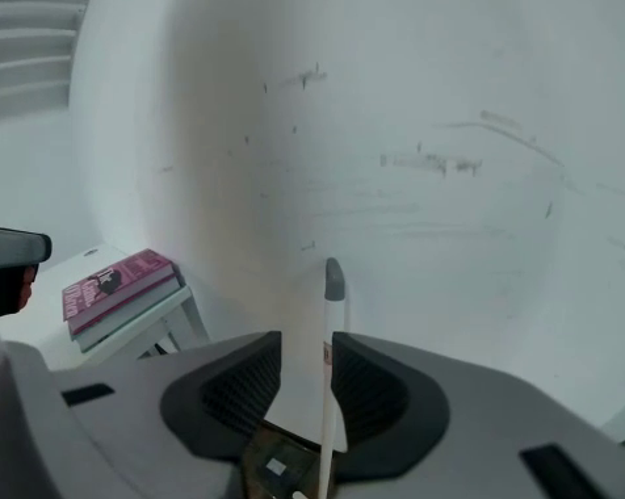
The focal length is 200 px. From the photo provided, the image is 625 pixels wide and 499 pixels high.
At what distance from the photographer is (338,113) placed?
154 millimetres

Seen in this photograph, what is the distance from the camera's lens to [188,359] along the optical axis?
0.068 m

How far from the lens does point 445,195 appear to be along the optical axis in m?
0.151

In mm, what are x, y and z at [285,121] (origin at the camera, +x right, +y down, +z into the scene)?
(-26, -128, 174)

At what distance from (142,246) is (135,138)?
0.292 meters

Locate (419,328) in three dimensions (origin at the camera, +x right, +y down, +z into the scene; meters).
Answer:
(0.128, 0.097, 0.218)

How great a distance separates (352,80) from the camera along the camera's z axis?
13.6cm

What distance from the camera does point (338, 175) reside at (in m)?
0.180

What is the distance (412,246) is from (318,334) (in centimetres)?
18.8

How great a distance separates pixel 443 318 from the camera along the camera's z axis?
20.0 cm

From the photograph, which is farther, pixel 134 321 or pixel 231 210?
pixel 134 321

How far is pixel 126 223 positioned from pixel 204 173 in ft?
1.453

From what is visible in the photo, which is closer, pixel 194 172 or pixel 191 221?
pixel 194 172

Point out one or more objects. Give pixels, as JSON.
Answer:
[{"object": "broom", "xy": [335, 311]}]

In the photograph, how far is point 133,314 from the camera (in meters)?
0.297

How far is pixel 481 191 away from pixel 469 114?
0.210ft

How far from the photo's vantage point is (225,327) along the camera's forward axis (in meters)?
0.403

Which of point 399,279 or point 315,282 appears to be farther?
point 315,282
